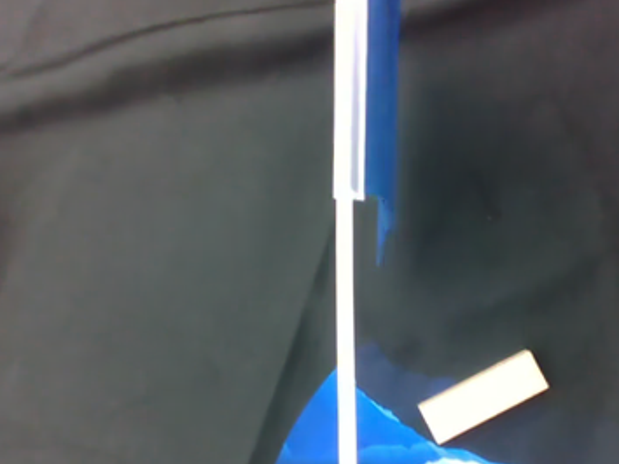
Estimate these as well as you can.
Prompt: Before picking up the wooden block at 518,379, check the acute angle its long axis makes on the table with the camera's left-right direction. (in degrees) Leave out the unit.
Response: 26

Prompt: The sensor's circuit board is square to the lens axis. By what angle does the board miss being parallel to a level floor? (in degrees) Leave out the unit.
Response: 7

